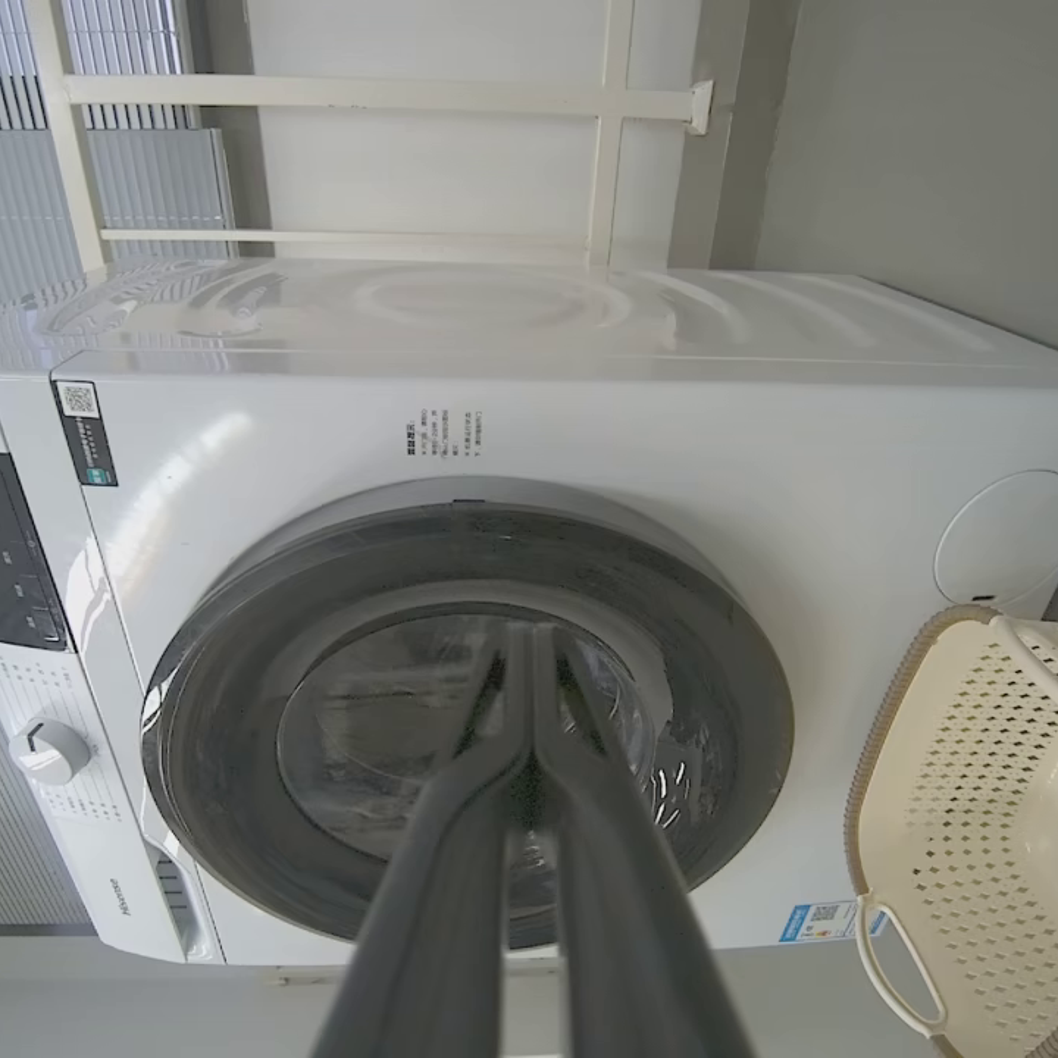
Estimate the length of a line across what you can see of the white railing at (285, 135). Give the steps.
Real span ~ 77.5 cm
Edges: (52, 135), (620, 135)
Apparent span = 620 - 52 = 568 px
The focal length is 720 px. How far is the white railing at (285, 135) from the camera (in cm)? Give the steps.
Distance from the camera = focal length * real span / apparent span = 720 * 77.5 / 568 = 98.2 cm
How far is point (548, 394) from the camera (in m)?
0.415
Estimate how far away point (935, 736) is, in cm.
54.1
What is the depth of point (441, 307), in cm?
55.2
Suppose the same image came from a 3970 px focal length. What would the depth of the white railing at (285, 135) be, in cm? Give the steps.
Distance from the camera = focal length * real span / apparent span = 3970 * 77.5 / 568 = 541.7 cm
